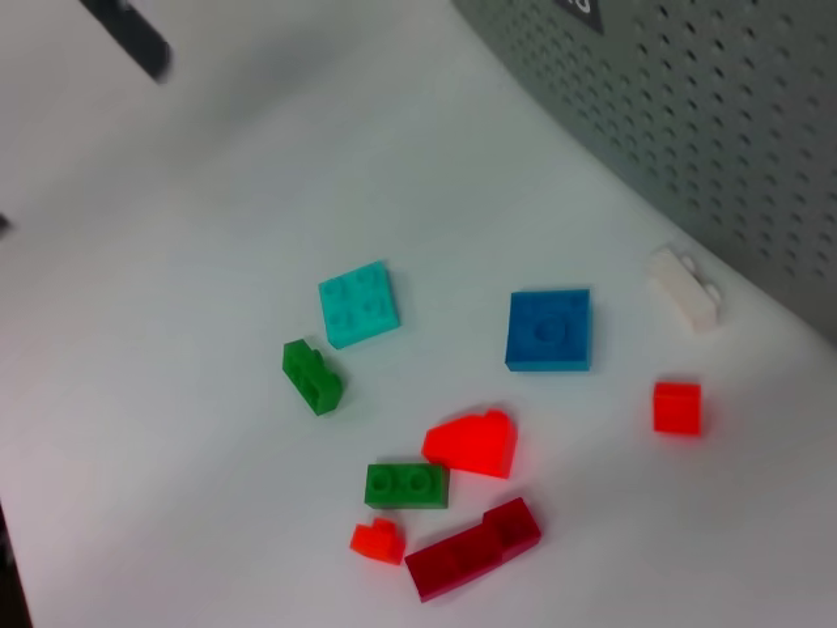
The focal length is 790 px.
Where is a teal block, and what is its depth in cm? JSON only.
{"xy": [356, 304], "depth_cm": 35.2}
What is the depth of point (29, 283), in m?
0.441
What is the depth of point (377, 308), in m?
0.346
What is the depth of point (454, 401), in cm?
32.6
